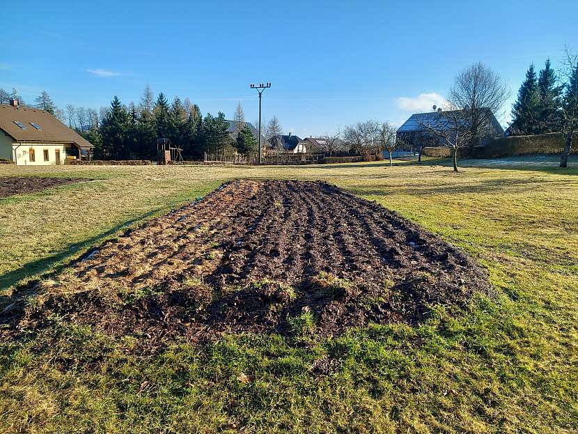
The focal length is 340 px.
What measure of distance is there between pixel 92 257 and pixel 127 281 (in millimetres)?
1483

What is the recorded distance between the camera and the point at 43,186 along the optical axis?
15109 millimetres

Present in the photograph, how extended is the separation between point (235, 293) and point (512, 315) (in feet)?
10.2

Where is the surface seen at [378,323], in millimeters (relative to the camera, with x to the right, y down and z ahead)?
(941, 1121, 3598)

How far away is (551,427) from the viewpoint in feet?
7.84

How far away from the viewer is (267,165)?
132 ft

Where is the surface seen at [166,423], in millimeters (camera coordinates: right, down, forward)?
(-855, 1434, 2379)

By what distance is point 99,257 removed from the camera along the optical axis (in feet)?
17.8

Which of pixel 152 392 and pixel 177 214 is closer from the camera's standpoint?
pixel 152 392

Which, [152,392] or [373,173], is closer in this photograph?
[152,392]

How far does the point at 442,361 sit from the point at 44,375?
3.38 meters

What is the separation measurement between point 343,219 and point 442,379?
5920 mm

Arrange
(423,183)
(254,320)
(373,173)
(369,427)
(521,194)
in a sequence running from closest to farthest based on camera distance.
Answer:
(369,427), (254,320), (521,194), (423,183), (373,173)

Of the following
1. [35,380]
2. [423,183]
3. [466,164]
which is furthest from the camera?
[466,164]

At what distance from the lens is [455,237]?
23.2 feet

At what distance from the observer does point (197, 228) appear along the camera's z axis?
24.7ft

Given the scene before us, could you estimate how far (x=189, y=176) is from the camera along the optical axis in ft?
73.4

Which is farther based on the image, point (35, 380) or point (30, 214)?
point (30, 214)

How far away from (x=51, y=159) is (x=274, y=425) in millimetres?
42529

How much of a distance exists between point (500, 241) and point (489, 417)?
5.28 m

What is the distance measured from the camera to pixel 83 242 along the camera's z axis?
6.93 metres

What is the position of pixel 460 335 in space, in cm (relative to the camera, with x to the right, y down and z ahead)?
(171, 118, 341)

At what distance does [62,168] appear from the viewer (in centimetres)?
2567
